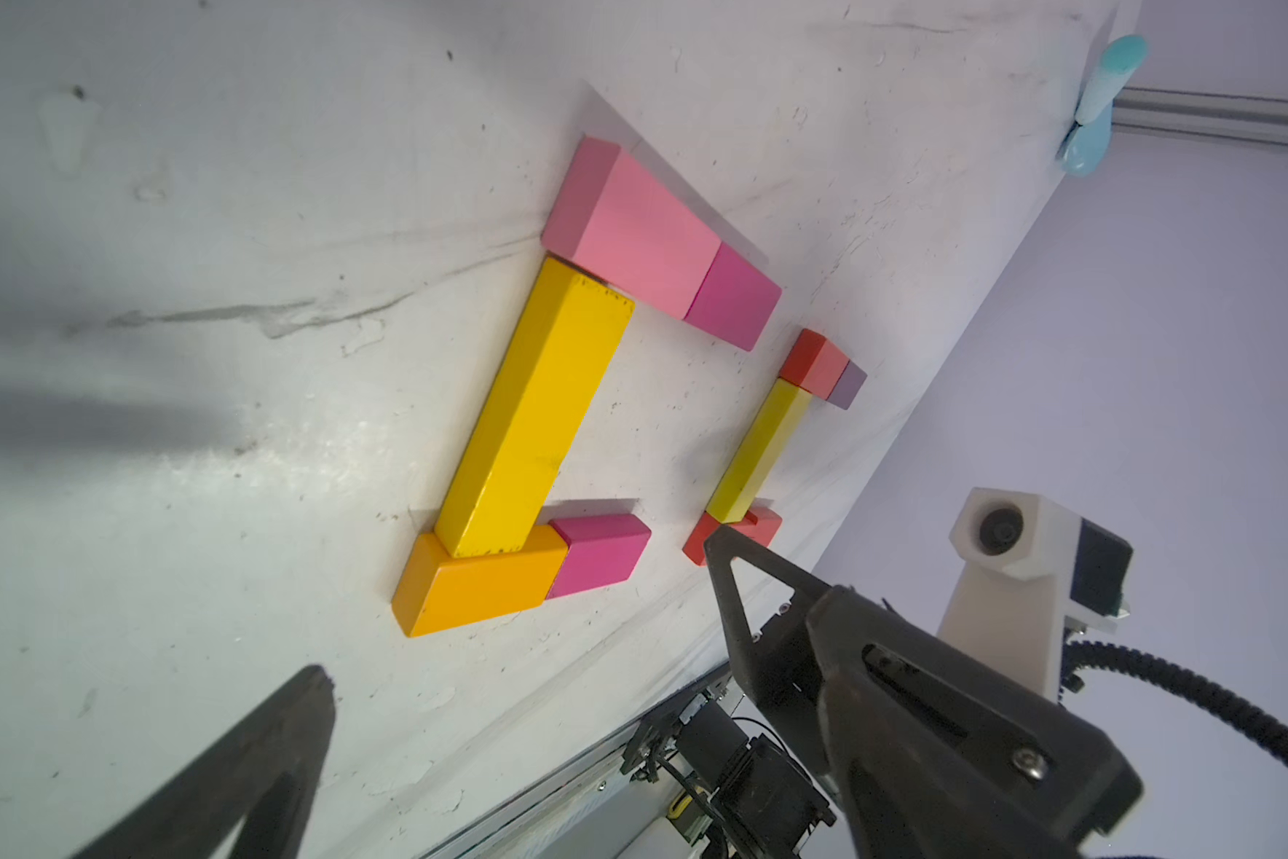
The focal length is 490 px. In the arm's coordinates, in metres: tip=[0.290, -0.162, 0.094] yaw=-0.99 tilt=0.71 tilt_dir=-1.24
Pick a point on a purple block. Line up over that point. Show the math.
Purple block: at (606, 541)
Going straight down, the gripper lands at: (408, 468)
Gap right in the image ≈ 0.069 m
Gap up in the image ≈ -0.070 m
Image right, in the arm's axes = (cos(yaw), sin(yaw)) = (cos(-0.99), sin(-0.99)) = (0.549, -0.836)
Image up, in the arm's axes = (-sin(yaw), cos(yaw)) = (0.836, 0.549)
Move = gap right · image right + gap up · image up = 0.069 · (0.549, -0.836) + (-0.070) · (0.836, 0.549) = (-0.021, -0.096) m
New position = tip + move = (0.290, -0.162) + (-0.021, -0.096) = (0.269, -0.258) m
Length of the move = √((-0.021)² + (-0.096)²) = 0.098 m
Lined up before moving (within 0.02 m)? 0.098 ≥ 0.02, so no
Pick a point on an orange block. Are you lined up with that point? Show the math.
Orange block: at (451, 593)
Going straight down, the gripper lands at: (408, 468)
Gap right in the image ≈ 0.000 m
Gap up in the image ≈ -0.040 m
Image right, in the arm's axes = (cos(yaw), sin(yaw)) = (cos(-0.99), sin(-0.99)) = (0.549, -0.836)
Image up, in the arm's axes = (-sin(yaw), cos(yaw)) = (0.836, 0.549)
Move = gap right · image right + gap up · image up = 0.000 · (0.549, -0.836) + (-0.040) · (0.836, 0.549) = (-0.033, -0.022) m
New position = tip + move = (0.290, -0.162) + (-0.033, -0.022) = (0.257, -0.184) m
Length of the move = √((-0.033)² + (-0.022)²) = 0.040 m
Lined up (within 0.02 m)? 0.040 ≥ 0.02, so no
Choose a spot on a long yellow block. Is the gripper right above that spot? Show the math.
Long yellow block: at (577, 317)
Going straight down, the gripper lands at: (408, 468)
Gap right in the image ≈ 0.051 m
Gap up in the image ≈ 0.036 m
Image right, in the arm's axes = (cos(yaw), sin(yaw)) = (cos(-0.99), sin(-0.99)) = (0.549, -0.836)
Image up, in the arm's axes = (-sin(yaw), cos(yaw)) = (0.836, 0.549)
Move = gap right · image right + gap up · image up = 0.051 · (0.549, -0.836) + 0.036 · (0.836, 0.549) = (0.058, -0.023) m
New position = tip + move = (0.290, -0.162) + (0.058, -0.023) = (0.348, -0.185) m
Length of the move = √(0.058² + (-0.023)²) = 0.062 m
Lined up (within 0.02 m)? 0.062 ≥ 0.02, so no
